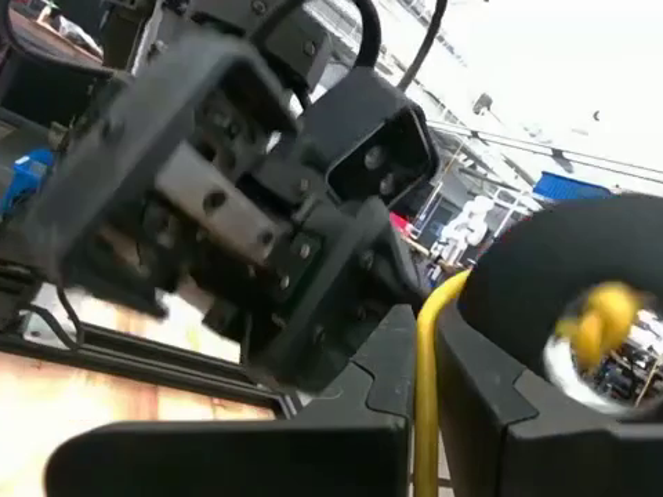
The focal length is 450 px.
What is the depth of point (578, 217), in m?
0.104
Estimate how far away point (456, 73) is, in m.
4.885
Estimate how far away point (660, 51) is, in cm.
337.0
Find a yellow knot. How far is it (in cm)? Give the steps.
Position in the image: (597, 332)
Opposite edges: (573, 348), (633, 291)
Apparent size = sqrt((633 - 573)^2 + (348 - 291)^2) = 83 px
Real size: about 1.8 cm
Depth = focal length * real size / apparent size = 450 * 1.8 / 83 = 9.8 cm
